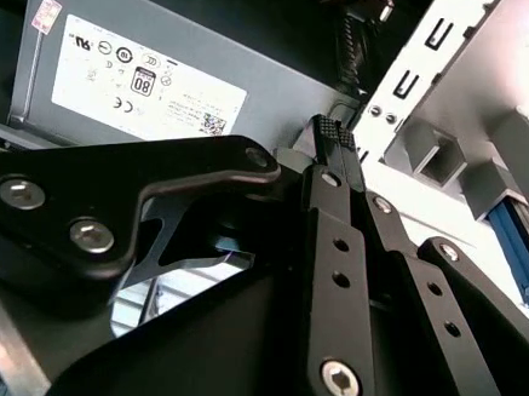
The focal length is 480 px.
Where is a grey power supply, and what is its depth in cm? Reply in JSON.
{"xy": [159, 38], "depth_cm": 19.3}
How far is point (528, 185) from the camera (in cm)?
31.5
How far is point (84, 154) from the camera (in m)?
0.09
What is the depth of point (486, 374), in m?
0.07
